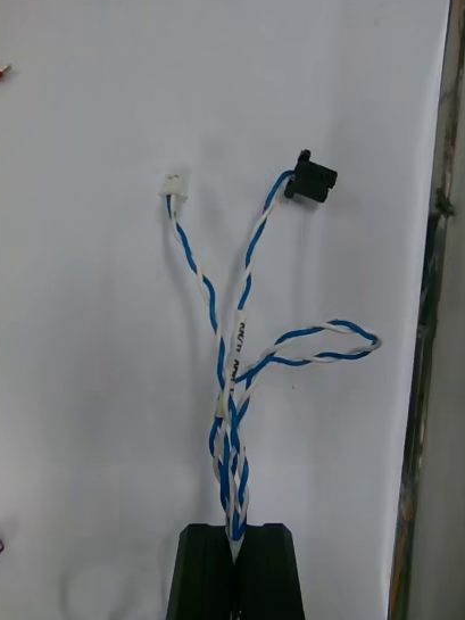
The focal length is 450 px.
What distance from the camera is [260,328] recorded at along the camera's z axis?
0.12 meters

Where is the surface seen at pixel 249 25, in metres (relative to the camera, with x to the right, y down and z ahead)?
(0.004, -0.069, 0.109)

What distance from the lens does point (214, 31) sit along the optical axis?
109mm

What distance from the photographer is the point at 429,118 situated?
11.2 centimetres

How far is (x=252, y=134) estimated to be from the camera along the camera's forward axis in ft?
0.37

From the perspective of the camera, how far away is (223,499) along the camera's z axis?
122 mm

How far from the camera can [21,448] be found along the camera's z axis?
4.89 inches

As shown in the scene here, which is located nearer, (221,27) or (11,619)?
(221,27)

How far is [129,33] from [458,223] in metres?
0.09

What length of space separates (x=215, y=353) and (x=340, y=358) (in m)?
0.03

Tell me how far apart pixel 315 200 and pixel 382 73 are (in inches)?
1.38

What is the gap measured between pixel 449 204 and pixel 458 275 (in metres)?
0.02

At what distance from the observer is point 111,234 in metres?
0.12

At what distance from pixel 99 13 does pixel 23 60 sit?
22mm

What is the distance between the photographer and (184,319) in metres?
0.12

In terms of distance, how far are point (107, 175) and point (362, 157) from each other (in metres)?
0.06

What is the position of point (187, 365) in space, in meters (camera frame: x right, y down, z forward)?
(-0.012, 0.015, 0.121)

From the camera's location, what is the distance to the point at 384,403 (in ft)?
0.40

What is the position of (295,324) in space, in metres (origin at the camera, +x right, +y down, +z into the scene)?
(0.017, 0.004, 0.120)
